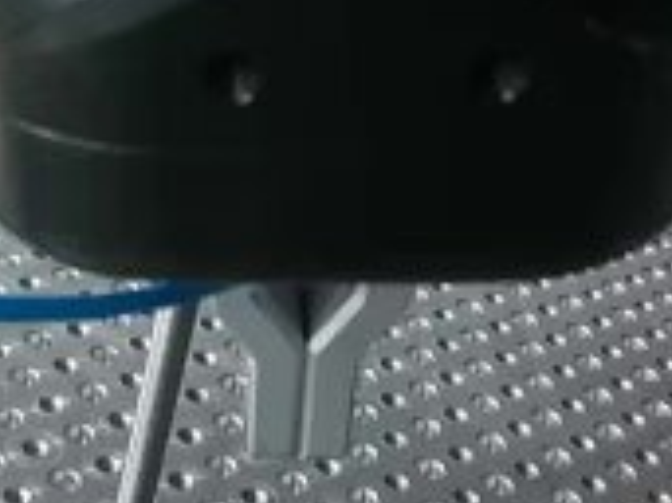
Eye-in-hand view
Input: How far does the camera sit from the upright post at pixel column 135, row 461? Measure in cm. Format: JSON
Output: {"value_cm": 24.3}
Input: Looking at this photo, would you say the surface at column 49, row 387 is nearer to the camera than the surface at column 618, row 343? Format: JSON
Output: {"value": true}
Input: Is the surface at column 45, row 465 farther from the camera than the surface at column 481, row 332? Format: JSON
Output: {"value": false}
Input: Compute the norm of the vector from the upright post at pixel column 135, row 461 to the surface at column 147, row 430. Measure in cm. Format: JSON
Output: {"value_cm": 0.9}
Input: Tell me which of the surface at column 163, row 398 and the surface at column 599, row 284 is more distant from the lens. Format: JSON
Output: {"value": "surface at column 599, row 284"}
Input: Estimate how far from the lens the surface at column 147, row 430 is. Measure in cm. Format: JSON
Output: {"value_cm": 23.9}
Input: dist the surface at column 618, row 343 to the surface at column 481, row 332? Measure in cm. Format: JSON
Output: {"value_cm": 5.3}
Input: Give me the direct distance from the surface at column 49, row 387 to the surface at column 163, row 398. Measure in cm. Format: JSON
Output: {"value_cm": 10.8}
